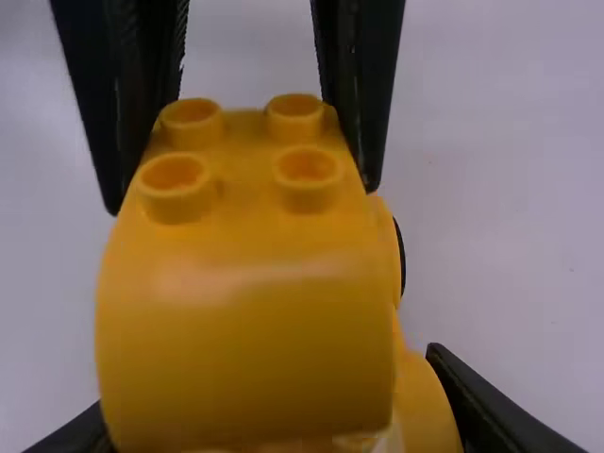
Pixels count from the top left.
How far must the fingertips go to be at the curved block at pixel (246, 350), in inches?
2.2

